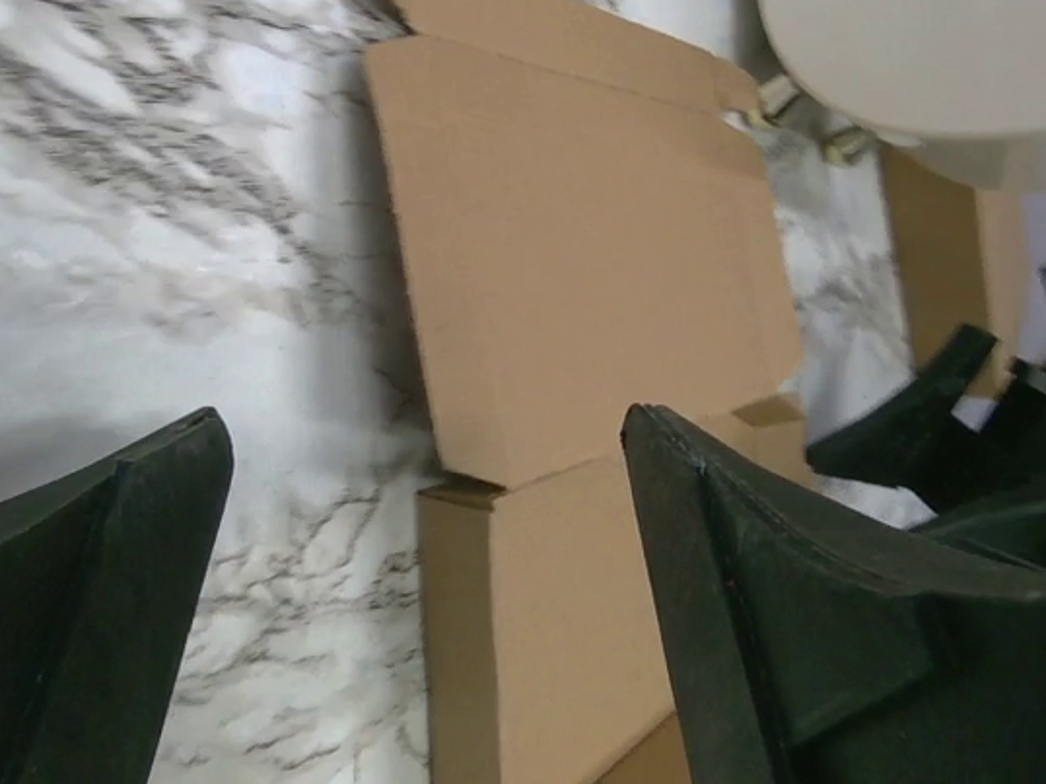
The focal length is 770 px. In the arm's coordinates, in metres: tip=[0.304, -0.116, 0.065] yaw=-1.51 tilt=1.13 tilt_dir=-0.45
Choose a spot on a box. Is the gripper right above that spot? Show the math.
Box: pixel (584, 209)
Where the gripper would land: (271, 409)
Offset right in the picture ~ 0.108 m
Offset up in the picture ~ 0.062 m
Picture right, in the arm's axes = (cos(yaw), sin(yaw)) = (cos(-1.51), sin(-1.51)) = (0.061, -0.998)
Picture up, in the arm's axes = (-sin(yaw), cos(yaw)) = (0.998, 0.061)
Move = offset right * picture right + offset up * picture up = 0.108 * (0.061, -0.998) + 0.062 * (0.998, 0.061) = (0.068, -0.104) m
New position = tip + move = (0.304, -0.116) + (0.068, -0.104) = (0.372, -0.220) m
Distance to move = sqrt(0.068**2 + (-0.104)**2) = 0.124 m
Lined up (within 0.02 m)? 0.124 >= 0.02, so no
